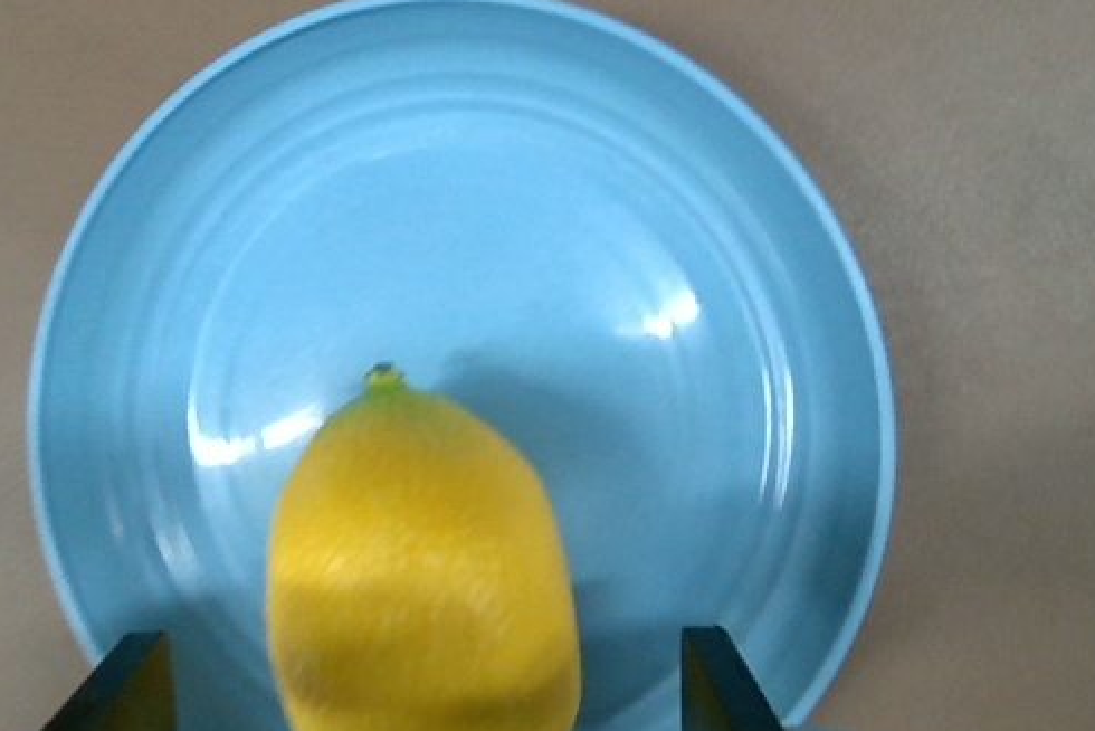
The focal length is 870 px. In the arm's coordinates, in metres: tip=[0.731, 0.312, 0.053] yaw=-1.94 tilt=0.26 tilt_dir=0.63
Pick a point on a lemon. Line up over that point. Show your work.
Lemon: at (423, 606)
Spot straight below the gripper: (428, 640)
Error right in the picture ≈ 0.002 m
Error up in the picture ≈ 0.011 m
Picture right, in the arm's axes = (cos(yaw), sin(yaw)) = (cos(-1.94), sin(-1.94)) = (-0.361, -0.933)
Picture up, in the arm's axes = (-sin(yaw), cos(yaw)) = (0.933, -0.361)
Move = error right × picture right + error up × picture up = 0.002 × (-0.361, -0.933) + 0.011 × (0.933, -0.361) = (0.010, -0.006) m
Target = tip + move = (0.731, 0.312) + (0.010, -0.006) = (0.741, 0.306) m
Length of the move = √(0.010² + (-0.006)²) = 0.012 m
Lined up before moving (within 0.02 m)? 0.012 < 0.02, so yes
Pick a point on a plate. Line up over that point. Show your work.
Plate: at (747, 191)
Spot straight below the gripper: (428, 640)
Error right in the picture ≈ 0.062 m
Error up in the picture ≈ 0.088 m
Picture right, in the arm's axes = (cos(yaw), sin(yaw)) = (cos(-1.94), sin(-1.94)) = (-0.361, -0.933)
Picture up, in the arm's axes = (-sin(yaw), cos(yaw)) = (0.933, -0.361)
Move = error right × picture right + error up × picture up = 0.062 × (-0.361, -0.933) + 0.088 × (0.933, -0.361) = (0.060, -0.090) m
Target = tip + move = (0.731, 0.312) + (0.060, -0.090) = (0.791, 0.222) m
Length of the move = √(0.060² + (-0.090)²) = 0.108 m
Lined up before moving (within 0.02 m)? 0.108 ≥ 0.02, so no
